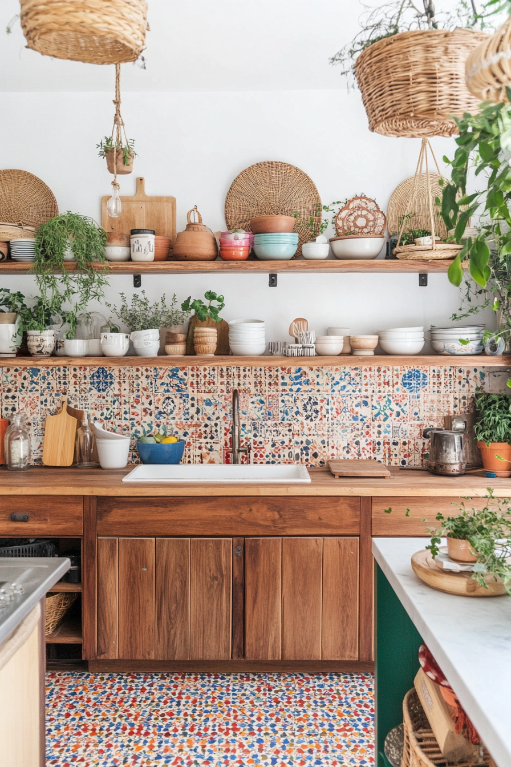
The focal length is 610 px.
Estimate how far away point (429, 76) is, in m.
1.47
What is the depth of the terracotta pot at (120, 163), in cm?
310.4
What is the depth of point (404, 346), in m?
3.23
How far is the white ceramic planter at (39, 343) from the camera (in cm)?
323.2
